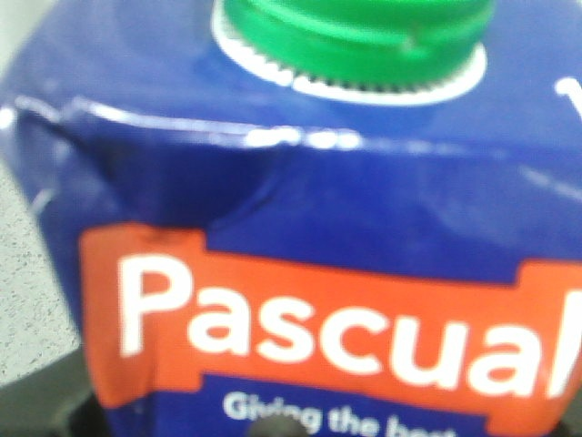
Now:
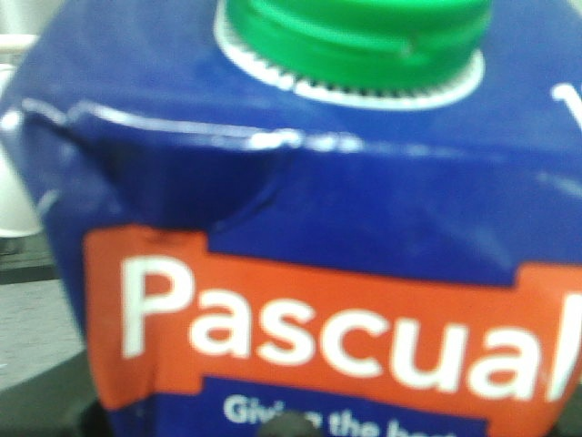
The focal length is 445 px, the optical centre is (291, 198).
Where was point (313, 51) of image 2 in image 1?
moved
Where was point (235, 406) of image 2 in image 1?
moved
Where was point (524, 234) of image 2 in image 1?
moved
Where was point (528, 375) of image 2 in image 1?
moved
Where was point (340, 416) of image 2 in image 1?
moved
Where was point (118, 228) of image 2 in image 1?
moved
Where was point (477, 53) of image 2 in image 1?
moved
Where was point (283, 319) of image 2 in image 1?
moved
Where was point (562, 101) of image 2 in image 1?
moved
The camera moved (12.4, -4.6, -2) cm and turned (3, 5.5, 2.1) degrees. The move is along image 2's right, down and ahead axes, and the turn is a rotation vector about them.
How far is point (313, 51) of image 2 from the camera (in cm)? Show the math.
Same point in image 1: it moved, so can't triangulate
Estimated depth ≈ 5.3 cm
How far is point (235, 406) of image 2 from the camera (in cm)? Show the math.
Same point in image 1: it moved, so can't triangulate
Estimated depth ≈ 5.8 cm
